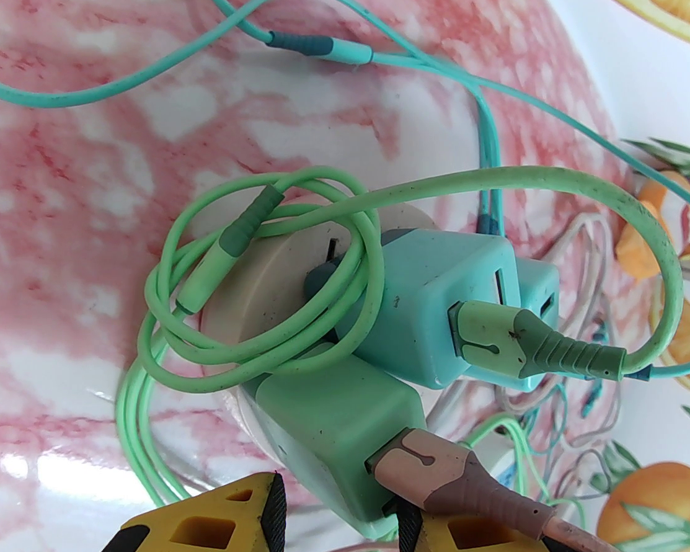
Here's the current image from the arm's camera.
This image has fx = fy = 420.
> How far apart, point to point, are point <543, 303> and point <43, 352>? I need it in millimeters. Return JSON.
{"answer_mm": 148}
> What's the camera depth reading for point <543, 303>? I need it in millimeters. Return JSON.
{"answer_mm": 110}
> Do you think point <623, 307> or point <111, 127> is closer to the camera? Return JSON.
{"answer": "point <111, 127>"}
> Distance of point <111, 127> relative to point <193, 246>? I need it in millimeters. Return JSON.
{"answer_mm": 45}
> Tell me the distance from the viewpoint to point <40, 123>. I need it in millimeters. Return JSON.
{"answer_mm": 87}
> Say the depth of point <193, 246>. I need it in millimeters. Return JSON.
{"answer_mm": 116}
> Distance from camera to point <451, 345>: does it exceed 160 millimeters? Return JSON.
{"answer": false}
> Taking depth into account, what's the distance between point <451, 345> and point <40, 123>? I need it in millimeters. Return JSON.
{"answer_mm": 123}
